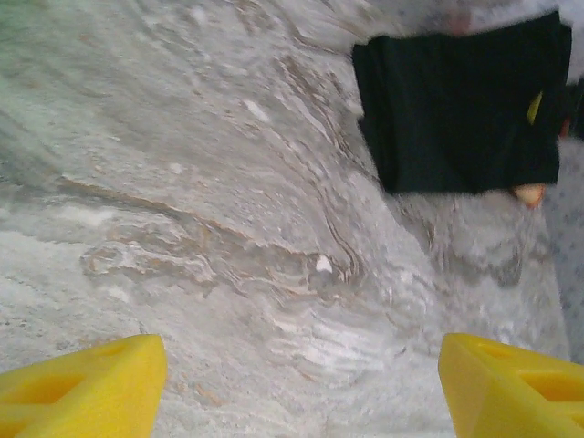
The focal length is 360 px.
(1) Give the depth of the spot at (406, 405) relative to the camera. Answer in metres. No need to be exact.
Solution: The depth of the spot at (406, 405) is 0.41 m.
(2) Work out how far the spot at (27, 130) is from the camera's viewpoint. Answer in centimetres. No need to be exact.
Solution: From the lens, the spot at (27, 130) is about 26 cm away.
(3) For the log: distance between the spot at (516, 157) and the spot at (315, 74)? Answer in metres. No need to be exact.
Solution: The distance of the spot at (516, 157) from the spot at (315, 74) is about 0.29 m.
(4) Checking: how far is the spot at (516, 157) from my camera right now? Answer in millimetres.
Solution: The distance between the lens and the spot at (516, 157) is 479 mm.
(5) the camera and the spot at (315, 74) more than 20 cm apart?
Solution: Yes
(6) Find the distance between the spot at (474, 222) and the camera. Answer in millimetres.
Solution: Measured from the camera, the spot at (474, 222) is 573 mm away.
